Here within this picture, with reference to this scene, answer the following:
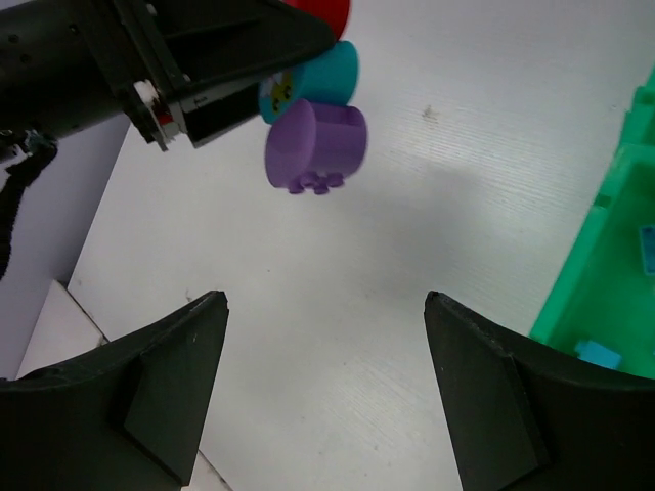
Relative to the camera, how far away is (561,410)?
0.061 metres

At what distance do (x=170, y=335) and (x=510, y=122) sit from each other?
32.8cm

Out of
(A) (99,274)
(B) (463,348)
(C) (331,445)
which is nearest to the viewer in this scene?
(B) (463,348)

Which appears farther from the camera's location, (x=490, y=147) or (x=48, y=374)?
(x=490, y=147)

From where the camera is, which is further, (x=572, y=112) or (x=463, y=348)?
(x=572, y=112)

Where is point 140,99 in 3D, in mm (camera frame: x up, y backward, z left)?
(60, -167, 76)

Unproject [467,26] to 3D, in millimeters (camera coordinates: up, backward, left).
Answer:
(199, -365, -131)

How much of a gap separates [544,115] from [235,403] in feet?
1.354

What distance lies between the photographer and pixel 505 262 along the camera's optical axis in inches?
12.61

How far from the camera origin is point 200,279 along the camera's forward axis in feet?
1.659

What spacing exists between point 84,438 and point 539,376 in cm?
7.7

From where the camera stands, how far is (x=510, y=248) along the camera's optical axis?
32.0cm

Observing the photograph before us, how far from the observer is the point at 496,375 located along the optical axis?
0.084 meters

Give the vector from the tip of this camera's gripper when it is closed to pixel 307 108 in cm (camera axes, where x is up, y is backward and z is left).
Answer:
(8.6, -4.7, 0.8)

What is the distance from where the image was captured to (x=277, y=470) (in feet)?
1.329

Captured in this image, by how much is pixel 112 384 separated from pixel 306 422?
357mm

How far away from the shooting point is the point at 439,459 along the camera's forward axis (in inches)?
12.81

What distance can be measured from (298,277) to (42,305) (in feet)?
1.846

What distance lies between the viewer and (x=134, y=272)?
0.583 m

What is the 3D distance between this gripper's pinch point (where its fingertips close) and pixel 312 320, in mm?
266

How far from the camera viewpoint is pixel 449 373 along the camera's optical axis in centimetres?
11.8

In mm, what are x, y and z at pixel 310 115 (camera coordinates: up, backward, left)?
(62, -195, 6)

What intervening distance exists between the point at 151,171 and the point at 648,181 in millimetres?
578

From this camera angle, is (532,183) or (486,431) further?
(532,183)

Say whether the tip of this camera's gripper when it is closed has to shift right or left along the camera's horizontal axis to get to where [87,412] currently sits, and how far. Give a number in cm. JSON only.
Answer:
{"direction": "left", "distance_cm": 3.9}

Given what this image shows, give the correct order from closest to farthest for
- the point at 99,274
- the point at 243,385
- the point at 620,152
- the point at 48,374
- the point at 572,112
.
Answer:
1. the point at 48,374
2. the point at 620,152
3. the point at 572,112
4. the point at 243,385
5. the point at 99,274

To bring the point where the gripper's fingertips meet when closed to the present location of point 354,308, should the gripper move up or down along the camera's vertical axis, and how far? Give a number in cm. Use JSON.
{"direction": "down", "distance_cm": 4.1}
